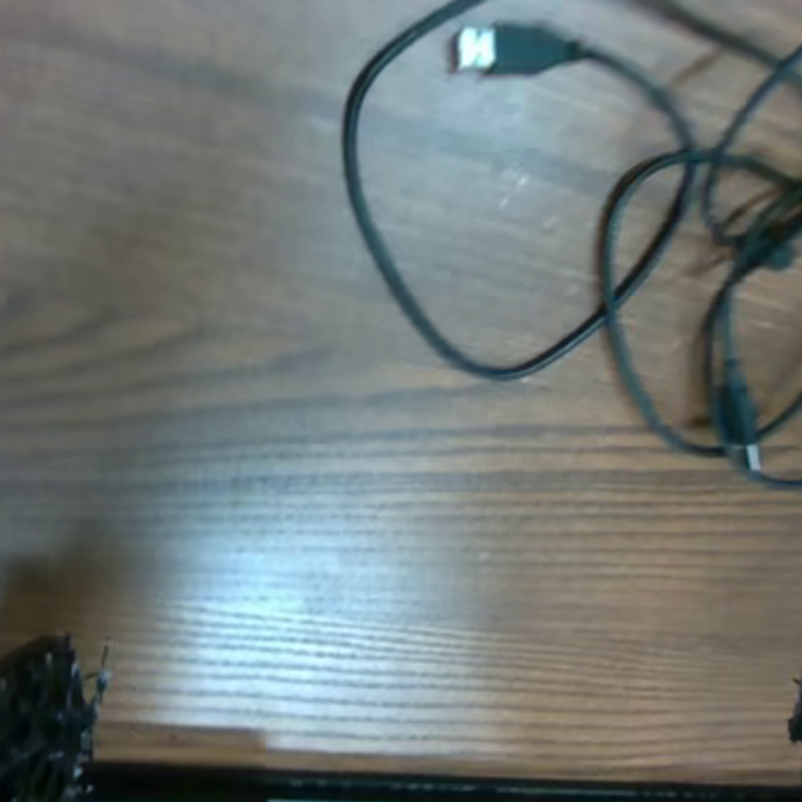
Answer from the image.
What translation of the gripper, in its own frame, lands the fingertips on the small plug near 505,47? 1.8 centimetres to the right, 7.3 centimetres up, 22.2 centimetres forward.
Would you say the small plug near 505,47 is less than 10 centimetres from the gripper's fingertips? No.
